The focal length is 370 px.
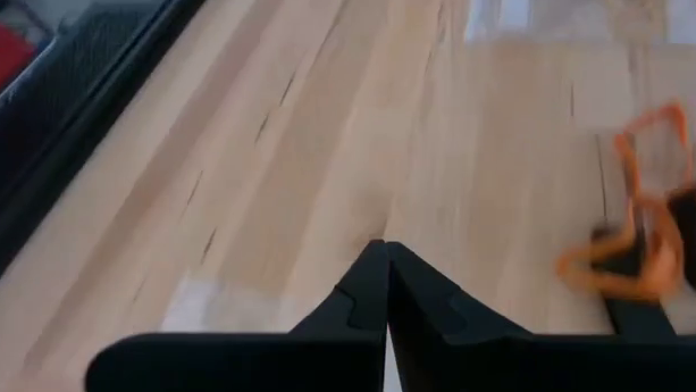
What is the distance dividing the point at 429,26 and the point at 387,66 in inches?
2.12

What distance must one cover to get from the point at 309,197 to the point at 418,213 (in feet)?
0.219

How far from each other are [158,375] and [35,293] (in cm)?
25.5

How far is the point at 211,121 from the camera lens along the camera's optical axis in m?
0.274

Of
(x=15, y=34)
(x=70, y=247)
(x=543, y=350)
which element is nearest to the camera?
(x=543, y=350)

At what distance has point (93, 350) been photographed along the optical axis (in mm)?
199

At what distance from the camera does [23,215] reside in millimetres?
242

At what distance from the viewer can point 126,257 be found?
0.739ft

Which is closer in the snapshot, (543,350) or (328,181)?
(543,350)

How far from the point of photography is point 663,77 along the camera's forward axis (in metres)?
0.232

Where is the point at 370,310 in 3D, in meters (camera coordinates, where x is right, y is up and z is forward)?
(0.004, -0.020, 0.065)

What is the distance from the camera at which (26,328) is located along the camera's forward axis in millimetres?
211

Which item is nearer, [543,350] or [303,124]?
[543,350]

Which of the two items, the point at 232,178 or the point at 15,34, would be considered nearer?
the point at 232,178

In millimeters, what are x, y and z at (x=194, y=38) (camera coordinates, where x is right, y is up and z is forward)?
(-138, 142, 332)

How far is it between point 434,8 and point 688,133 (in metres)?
0.196

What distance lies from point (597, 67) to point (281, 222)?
0.767ft

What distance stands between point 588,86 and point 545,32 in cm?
5.9

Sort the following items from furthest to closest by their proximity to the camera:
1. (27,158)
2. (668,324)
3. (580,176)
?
(27,158), (580,176), (668,324)

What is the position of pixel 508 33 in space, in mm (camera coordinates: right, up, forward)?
(120, 122, 273)

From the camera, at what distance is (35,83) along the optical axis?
590mm

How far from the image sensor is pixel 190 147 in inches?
10.39

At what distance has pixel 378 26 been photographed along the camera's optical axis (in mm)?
300
